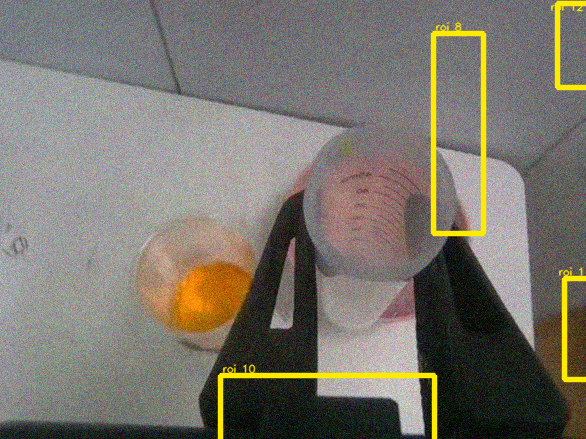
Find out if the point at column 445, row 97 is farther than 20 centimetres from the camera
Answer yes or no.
yes
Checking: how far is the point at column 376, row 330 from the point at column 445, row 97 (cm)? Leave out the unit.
22.5
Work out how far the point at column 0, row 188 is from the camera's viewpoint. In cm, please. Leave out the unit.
38.1
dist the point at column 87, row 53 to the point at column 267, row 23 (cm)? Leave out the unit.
19.7
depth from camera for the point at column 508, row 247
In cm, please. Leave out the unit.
38.2
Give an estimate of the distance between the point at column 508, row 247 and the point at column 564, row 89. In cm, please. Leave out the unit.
15.4
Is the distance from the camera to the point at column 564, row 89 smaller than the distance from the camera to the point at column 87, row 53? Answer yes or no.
yes
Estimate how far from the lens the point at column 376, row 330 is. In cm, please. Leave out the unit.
34.2
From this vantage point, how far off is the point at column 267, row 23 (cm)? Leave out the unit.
33.2
